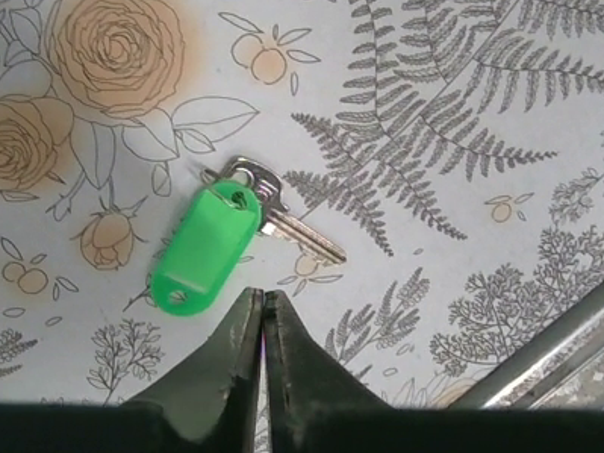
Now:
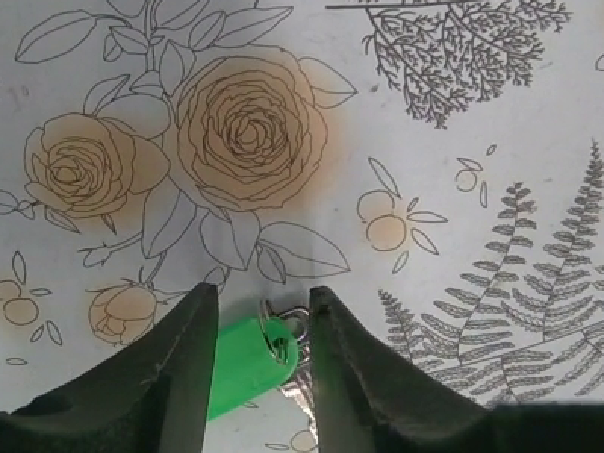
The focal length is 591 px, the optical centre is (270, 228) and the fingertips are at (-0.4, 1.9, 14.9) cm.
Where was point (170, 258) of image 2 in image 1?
[116, 179]
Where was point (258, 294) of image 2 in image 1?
[199, 169]
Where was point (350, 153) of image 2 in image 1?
[202, 19]
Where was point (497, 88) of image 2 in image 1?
out of view
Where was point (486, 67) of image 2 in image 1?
out of view
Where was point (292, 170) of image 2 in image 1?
[166, 58]
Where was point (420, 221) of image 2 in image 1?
[290, 42]
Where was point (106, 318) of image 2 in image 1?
[98, 252]
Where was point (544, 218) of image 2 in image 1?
out of view
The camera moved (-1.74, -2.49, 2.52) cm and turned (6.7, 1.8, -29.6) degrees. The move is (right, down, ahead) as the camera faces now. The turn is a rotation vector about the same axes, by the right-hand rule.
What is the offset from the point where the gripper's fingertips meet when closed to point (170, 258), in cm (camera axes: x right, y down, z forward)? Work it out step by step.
In image 1: (116, 179)
Lens distortion: small
Corrected for the turn = (116, 179) rotated by (-6.7, -1.8, 29.6) degrees = (125, 171)
Disparity in y = 171 - 258 = -87 px
Pixels from centre = 171 - 228 = -57 px
Depth = (focal length * move down - pixels from centre * move ahead) / disparity = (591 * (-2.49) - (-57) * 2.52) / (-87) = (-1471.59 - (-143.64)) / (-87) = -1327.95 / (-87) = 15.3 cm
Right of the camera = (x - centre x) * depth / focal length = (170 - 270) * 15.3 / 591 = -2.6 cm
Down from the camera = (y - centre y) * depth / focal length = (258 - 228) * 15.3 / 591 = 0.8 cm
From the fingertips = (right, down, depth) - fingertips = (-2.6, 0.8, 15.3) - (-0.4, 1.9, 14.9) = (-2.2, -1.1, 0.4) cm
Between the fingers? maybe
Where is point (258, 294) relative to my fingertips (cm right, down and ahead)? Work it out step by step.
In image 1: (199, 169)
Lens distortion: small
Corrected for the turn = (199, 169) rotated by (-6.7, -1.8, 29.6) degrees = (202, 203)
Disparity in y = 203 - 294 = -91 px
Pixels from centre = 203 - 228 = -25 px
Depth = (focal length * move down - pixels from centre * move ahead) / disparity = (591 * (-2.49) - (-25) * 2.52) / (-91) = (-1471.59 - (-63)) / (-91) = -1408.59 / (-91) = 15.5 cm
Right of the camera = (x - centre x) * depth / focal length = (258 - 270) * 15.5 / 591 = -0.3 cm
Down from the camera = (y - centre y) * depth / focal length = (294 - 228) * 15.5 / 591 = 1.7 cm
From the fingertips = (right, down, depth) - fingertips = (-0.3, 1.7, 15.5) - (-0.4, 1.9, 14.9) = (0.1, -0.2, 0.6) cm
Between the fingers? yes
